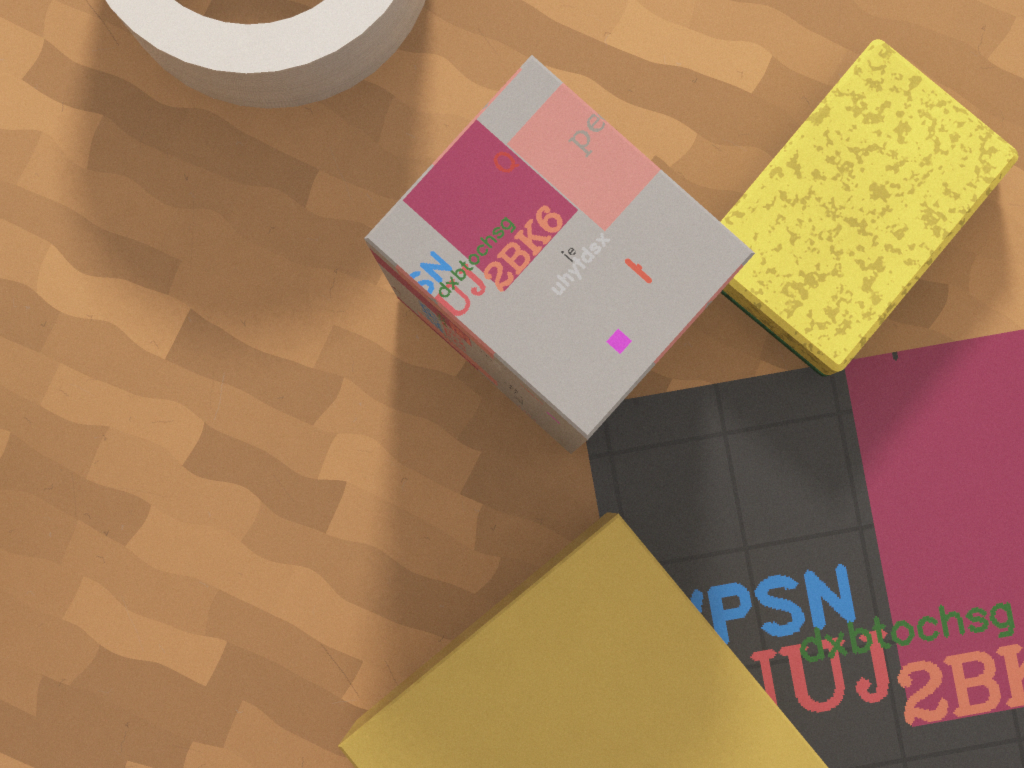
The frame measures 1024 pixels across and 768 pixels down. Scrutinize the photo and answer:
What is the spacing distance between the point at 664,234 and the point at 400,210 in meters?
0.065

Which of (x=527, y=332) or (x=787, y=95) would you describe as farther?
(x=787, y=95)

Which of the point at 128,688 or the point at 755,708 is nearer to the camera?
the point at 755,708

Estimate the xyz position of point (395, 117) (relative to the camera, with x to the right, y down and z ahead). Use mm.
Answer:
(-37, -85, 582)

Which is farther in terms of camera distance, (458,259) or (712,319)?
(712,319)

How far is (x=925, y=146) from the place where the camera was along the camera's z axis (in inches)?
21.84

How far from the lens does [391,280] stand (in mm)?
515

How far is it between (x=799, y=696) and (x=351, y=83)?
0.240m

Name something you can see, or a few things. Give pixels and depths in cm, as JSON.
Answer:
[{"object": "sponge", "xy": [859, 207], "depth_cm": 55.3}]

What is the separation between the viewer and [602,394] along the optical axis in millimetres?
444

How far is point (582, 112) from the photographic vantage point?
1.470 ft

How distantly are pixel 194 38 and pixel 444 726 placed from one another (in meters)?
0.213

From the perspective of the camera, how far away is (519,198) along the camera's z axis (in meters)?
0.447

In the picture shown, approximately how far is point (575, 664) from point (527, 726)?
0.022 m

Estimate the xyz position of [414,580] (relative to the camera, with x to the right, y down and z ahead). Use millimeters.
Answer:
(-31, 62, 573)

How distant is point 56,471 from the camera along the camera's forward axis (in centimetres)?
57.5

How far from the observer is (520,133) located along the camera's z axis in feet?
1.469

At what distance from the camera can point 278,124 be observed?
1.910 feet
